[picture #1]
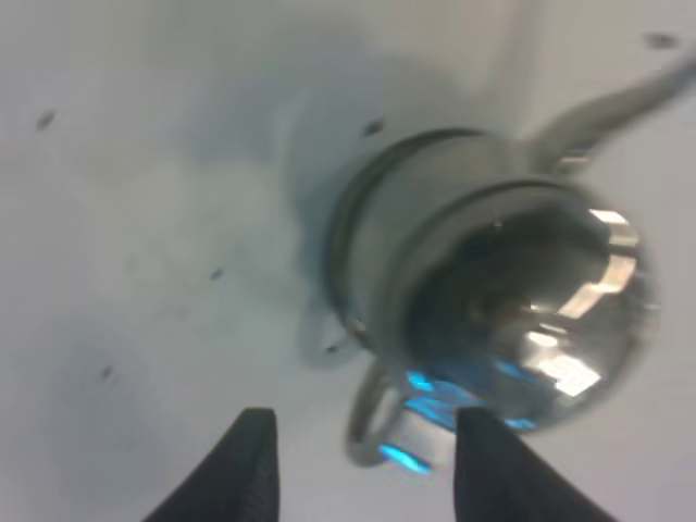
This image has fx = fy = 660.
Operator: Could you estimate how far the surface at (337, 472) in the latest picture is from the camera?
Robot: about 11.4 in
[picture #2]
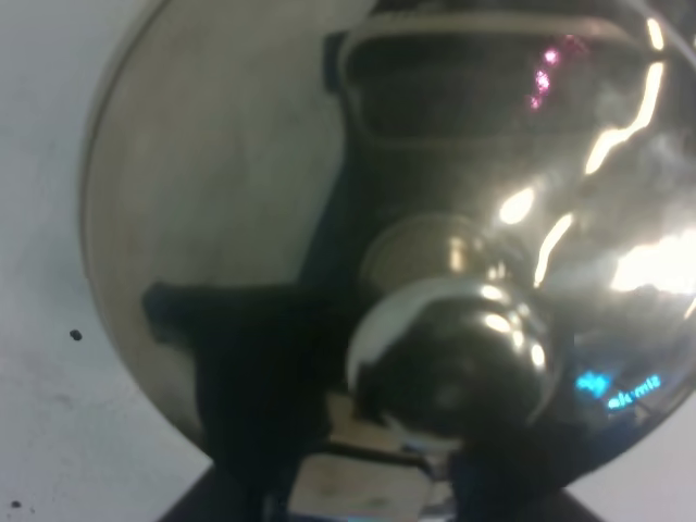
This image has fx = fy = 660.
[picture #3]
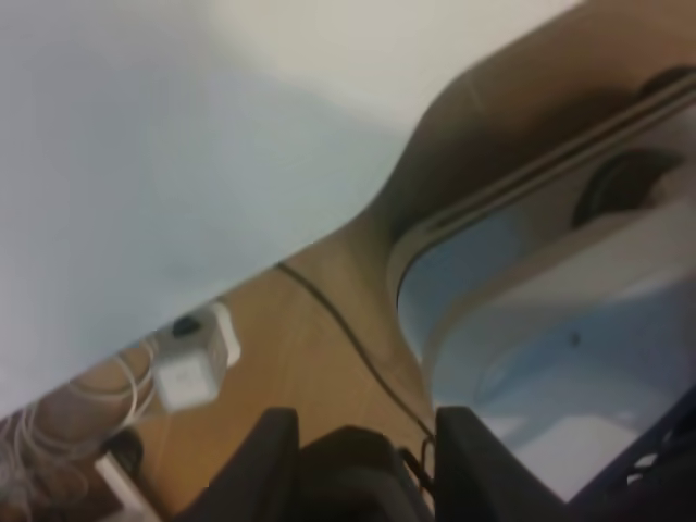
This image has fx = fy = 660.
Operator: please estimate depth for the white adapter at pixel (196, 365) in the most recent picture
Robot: about 36.3 in
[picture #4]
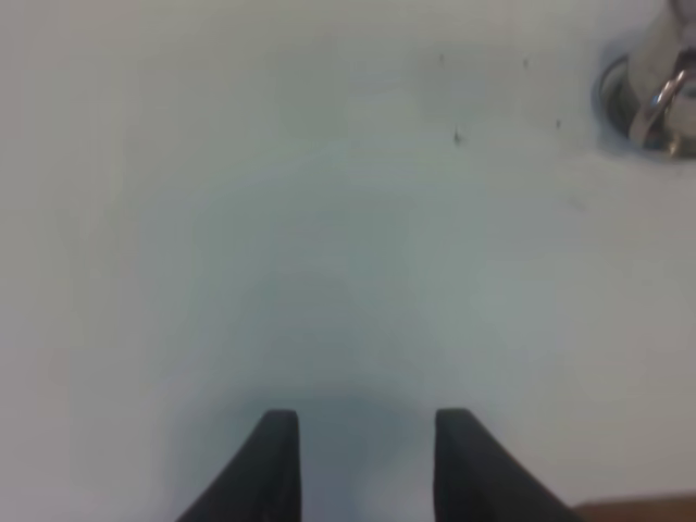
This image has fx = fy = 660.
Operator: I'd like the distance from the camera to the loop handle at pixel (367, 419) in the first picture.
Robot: about 11.2 in
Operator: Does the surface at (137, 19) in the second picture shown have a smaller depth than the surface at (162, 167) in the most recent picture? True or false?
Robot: true
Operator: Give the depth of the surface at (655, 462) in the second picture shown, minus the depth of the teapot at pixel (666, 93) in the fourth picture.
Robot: -7.8 in
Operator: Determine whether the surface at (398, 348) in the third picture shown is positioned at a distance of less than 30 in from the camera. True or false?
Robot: false
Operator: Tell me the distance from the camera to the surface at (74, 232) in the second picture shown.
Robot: about 6.5 in
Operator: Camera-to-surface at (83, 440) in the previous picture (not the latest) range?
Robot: about 41.2 in
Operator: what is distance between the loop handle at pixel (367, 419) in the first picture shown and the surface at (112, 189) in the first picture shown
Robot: about 5.5 in
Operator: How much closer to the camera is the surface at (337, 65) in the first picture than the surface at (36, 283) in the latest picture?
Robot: 4.9 in
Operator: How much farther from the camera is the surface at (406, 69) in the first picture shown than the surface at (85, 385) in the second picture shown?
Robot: 2.6 in
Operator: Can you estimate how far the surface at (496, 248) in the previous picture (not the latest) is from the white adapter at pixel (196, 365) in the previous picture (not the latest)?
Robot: about 19.1 in
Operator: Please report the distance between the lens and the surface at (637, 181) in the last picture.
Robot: about 16.7 in
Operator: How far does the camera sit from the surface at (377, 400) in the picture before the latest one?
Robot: about 43.0 in
